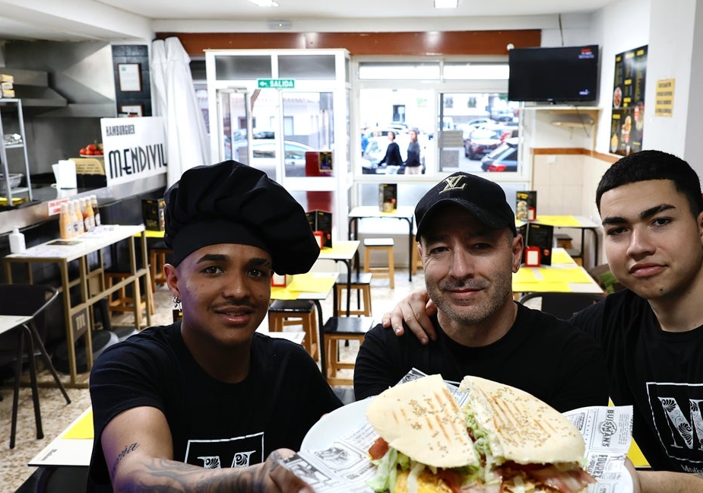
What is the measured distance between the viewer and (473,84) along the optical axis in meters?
9.23

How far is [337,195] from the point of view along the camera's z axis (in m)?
9.03

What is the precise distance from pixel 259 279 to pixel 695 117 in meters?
3.99

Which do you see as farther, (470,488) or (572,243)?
(572,243)

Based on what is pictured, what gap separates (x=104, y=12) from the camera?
781 cm

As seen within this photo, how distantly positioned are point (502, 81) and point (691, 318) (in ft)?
26.1

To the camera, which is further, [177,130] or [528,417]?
[177,130]

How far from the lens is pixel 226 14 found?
8681 mm

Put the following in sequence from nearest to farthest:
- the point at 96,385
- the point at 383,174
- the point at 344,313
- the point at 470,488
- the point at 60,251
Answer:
the point at 470,488 → the point at 96,385 → the point at 60,251 → the point at 344,313 → the point at 383,174

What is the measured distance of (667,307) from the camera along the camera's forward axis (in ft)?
5.69

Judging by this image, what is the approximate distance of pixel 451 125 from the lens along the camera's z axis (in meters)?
9.53

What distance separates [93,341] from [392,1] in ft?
15.5

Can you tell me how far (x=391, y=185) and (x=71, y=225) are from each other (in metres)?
3.99

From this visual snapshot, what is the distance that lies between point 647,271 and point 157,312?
647cm

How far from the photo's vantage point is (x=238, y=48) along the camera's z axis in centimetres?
920

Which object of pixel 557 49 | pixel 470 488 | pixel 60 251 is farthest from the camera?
pixel 557 49

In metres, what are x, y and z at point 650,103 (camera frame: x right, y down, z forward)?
(2.36, -1.12, 5.31)

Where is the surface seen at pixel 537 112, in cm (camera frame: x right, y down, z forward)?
(248, -178, 900)

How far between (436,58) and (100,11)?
4.24m

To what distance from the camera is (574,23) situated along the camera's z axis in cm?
877

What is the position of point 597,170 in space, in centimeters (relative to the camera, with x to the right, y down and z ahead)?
(292, -90, 798)

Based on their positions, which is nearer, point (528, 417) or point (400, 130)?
point (528, 417)

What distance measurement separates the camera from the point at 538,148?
905cm
